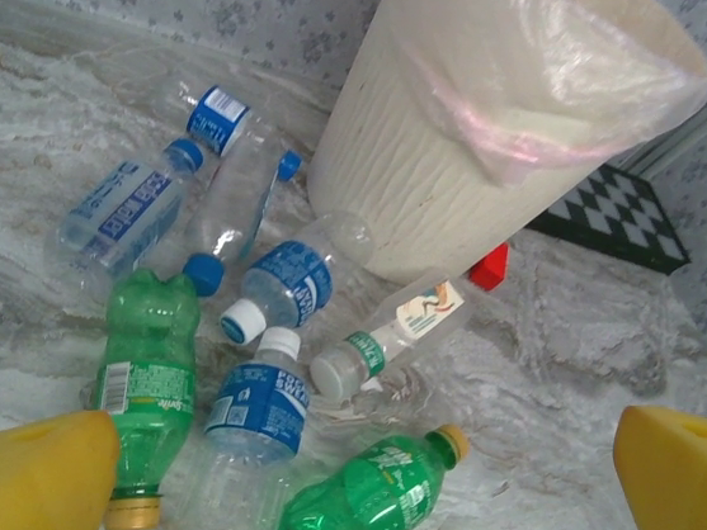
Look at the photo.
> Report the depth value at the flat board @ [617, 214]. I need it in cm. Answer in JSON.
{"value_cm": 75.1}
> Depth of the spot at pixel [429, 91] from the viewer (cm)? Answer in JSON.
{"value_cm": 35.4}
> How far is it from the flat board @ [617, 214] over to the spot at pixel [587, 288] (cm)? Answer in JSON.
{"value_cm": 15.8}
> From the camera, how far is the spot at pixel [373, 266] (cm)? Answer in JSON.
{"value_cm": 50.5}
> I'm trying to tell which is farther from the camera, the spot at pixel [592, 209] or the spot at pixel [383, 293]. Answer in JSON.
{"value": "spot at pixel [592, 209]"}
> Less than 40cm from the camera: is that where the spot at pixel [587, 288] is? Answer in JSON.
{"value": false}
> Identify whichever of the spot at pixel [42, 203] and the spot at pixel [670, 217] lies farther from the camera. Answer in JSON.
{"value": "spot at pixel [670, 217]"}
